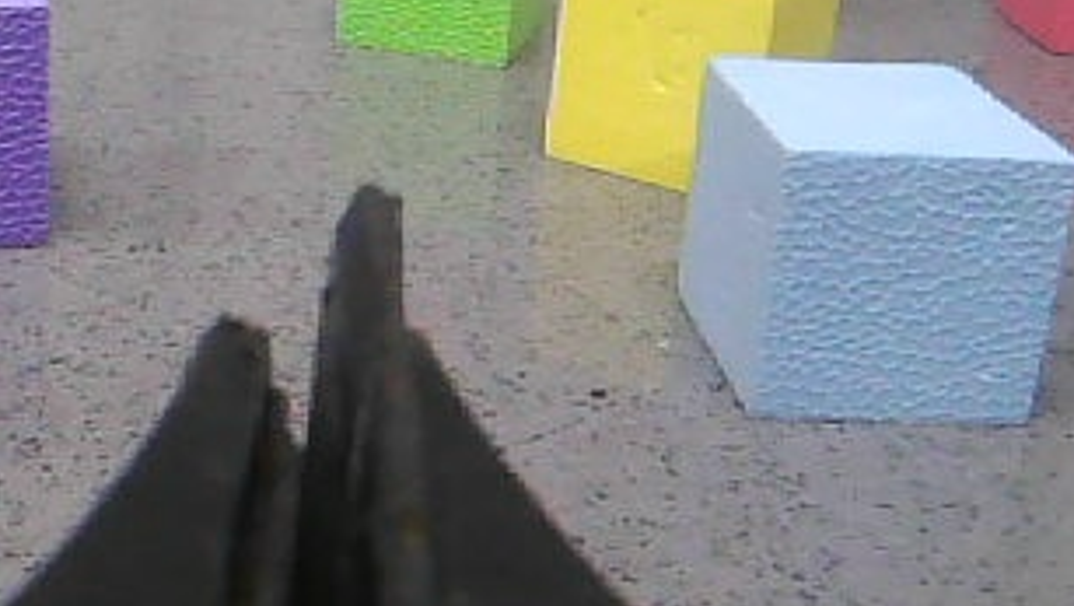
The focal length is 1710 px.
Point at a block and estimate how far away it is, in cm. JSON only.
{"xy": [876, 208], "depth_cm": 33.8}
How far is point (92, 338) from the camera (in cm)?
36.5
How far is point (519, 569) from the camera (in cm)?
8.7
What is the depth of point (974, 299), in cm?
34.5
